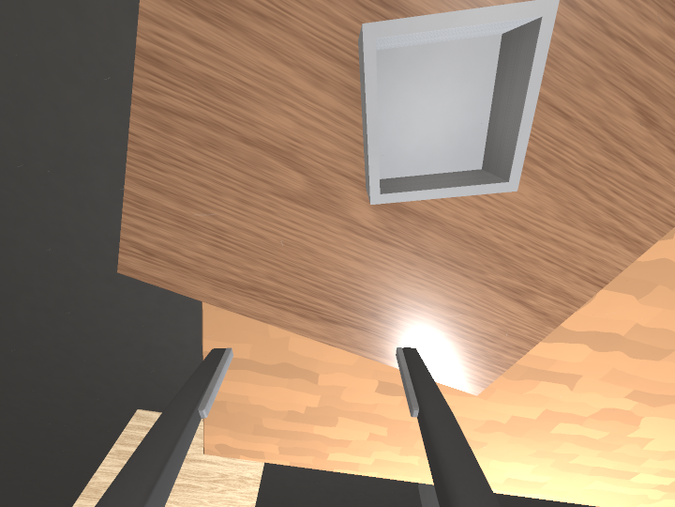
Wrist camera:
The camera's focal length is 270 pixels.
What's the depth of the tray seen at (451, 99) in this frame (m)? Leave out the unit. 0.213
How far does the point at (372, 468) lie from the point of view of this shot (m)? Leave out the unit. 0.503
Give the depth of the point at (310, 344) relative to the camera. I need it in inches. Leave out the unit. 13.8
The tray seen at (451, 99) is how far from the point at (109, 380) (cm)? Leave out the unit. 203.5
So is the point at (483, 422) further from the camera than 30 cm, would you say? Yes.
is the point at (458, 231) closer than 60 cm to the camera Yes.
